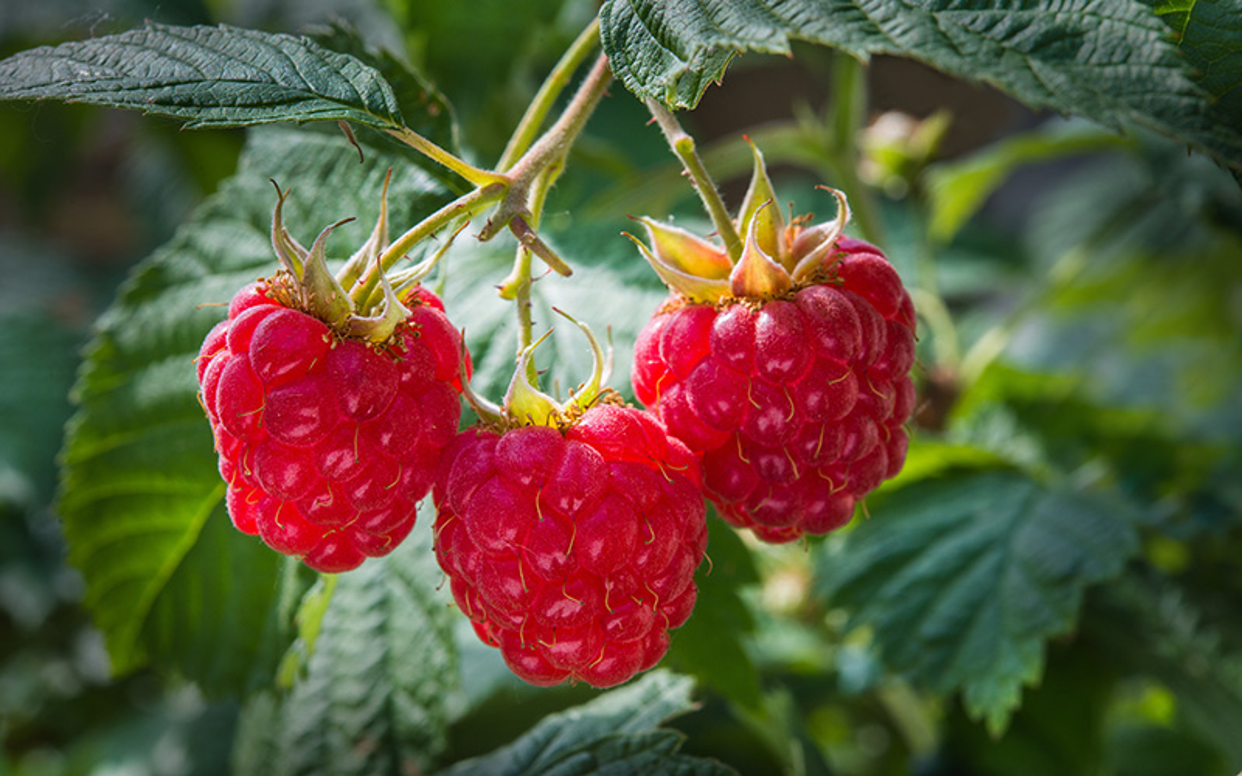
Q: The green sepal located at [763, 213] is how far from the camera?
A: 10.8 cm from the camera.
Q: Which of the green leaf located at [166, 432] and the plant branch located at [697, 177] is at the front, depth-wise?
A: Pretty sure it's the plant branch.
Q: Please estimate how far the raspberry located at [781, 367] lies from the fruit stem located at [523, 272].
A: Roughly 2.1 cm in a straight line.
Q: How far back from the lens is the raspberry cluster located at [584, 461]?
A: It's roughly 9.9 cm from the lens.
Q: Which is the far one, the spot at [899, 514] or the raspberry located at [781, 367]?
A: Probably the spot at [899, 514].
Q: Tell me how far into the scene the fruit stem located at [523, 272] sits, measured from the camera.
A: Estimated at 10.9 cm.
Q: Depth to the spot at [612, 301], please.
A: 13.1 cm.
